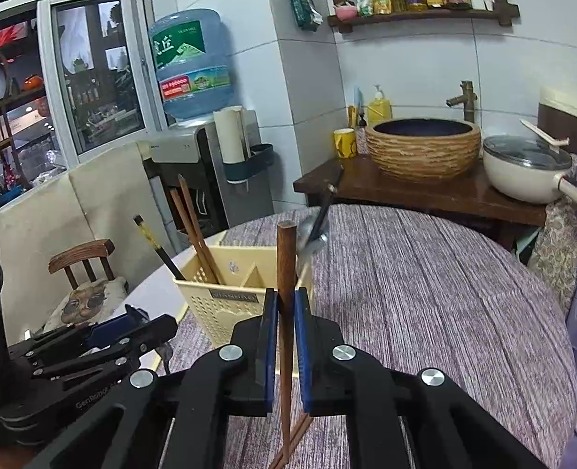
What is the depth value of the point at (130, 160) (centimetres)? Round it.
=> 96cm.
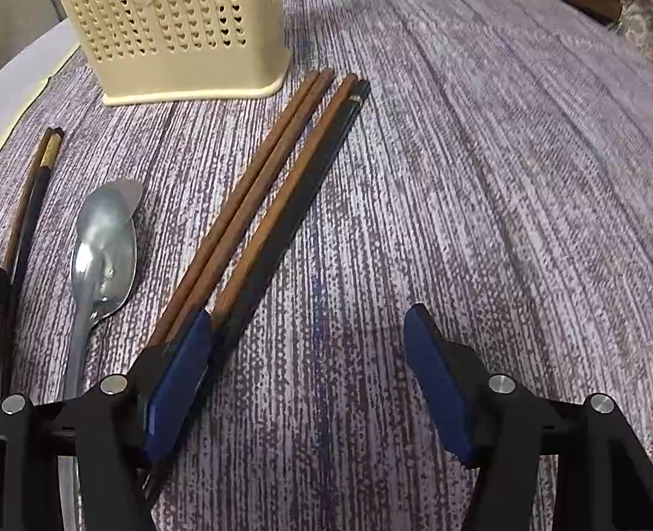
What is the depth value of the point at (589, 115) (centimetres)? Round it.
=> 19cm.
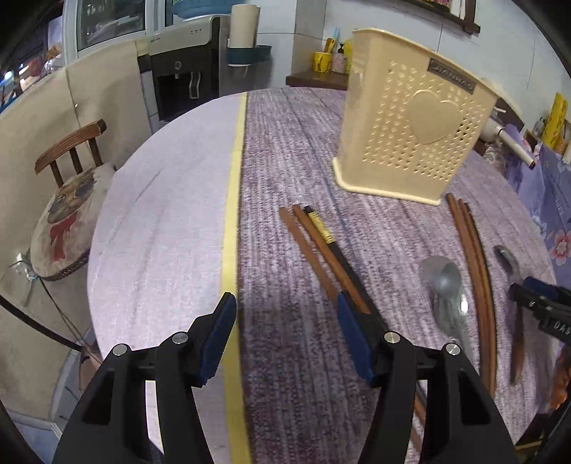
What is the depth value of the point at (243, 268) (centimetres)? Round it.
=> 15cm.
